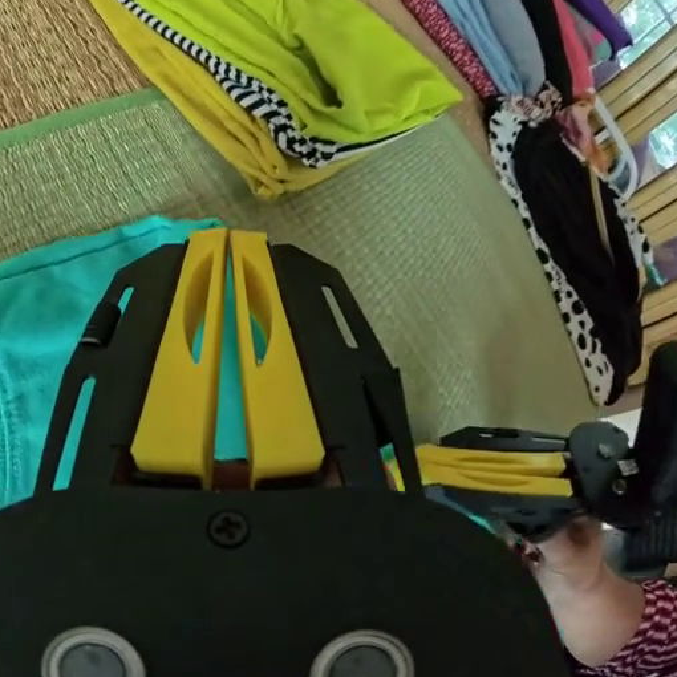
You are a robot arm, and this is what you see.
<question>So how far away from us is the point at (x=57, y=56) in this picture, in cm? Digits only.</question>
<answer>16.2</answer>
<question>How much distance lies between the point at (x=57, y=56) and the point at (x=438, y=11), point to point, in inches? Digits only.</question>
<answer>32.3</answer>
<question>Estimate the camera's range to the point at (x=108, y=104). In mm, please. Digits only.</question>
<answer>189</answer>
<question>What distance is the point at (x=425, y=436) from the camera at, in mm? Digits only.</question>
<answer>329</answer>
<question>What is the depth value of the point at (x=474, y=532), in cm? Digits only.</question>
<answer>6.2</answer>
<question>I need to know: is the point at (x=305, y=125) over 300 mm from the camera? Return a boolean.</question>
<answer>False</answer>
